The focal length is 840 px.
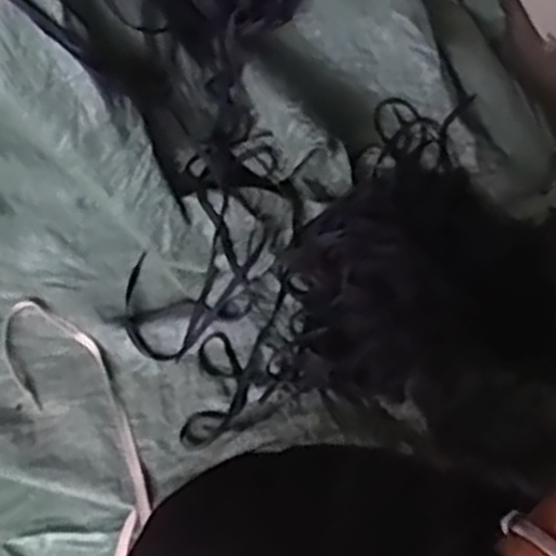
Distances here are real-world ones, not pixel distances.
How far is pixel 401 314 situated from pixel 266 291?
15.4 centimetres

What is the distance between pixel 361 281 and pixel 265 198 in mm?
155

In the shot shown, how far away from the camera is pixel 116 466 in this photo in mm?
849

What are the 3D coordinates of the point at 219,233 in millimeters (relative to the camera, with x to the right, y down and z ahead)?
(-60, -49, 913)

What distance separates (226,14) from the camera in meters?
0.880

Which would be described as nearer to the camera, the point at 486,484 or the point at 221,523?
the point at 221,523

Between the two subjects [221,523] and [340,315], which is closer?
[221,523]

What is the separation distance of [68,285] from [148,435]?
0.183 meters

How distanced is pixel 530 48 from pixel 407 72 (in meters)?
0.200

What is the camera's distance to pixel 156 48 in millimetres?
870

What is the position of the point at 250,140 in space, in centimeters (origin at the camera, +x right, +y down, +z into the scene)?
(-3.1, -16.0, 97.4)

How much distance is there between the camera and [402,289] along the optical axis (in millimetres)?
823

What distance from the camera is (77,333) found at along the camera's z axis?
2.972ft

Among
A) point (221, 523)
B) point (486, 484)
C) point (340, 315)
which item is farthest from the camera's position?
point (340, 315)

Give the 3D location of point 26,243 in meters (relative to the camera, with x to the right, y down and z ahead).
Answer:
(-0.258, -0.039, 0.923)

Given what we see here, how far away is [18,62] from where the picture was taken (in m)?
0.762

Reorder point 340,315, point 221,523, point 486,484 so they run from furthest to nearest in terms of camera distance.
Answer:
point 340,315
point 486,484
point 221,523

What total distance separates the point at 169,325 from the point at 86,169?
0.589ft

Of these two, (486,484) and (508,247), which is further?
(508,247)

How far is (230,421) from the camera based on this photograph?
0.854 metres

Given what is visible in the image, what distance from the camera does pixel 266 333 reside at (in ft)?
2.879

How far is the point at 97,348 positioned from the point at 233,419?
16.1 centimetres

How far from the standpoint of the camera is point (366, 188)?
0.906 meters
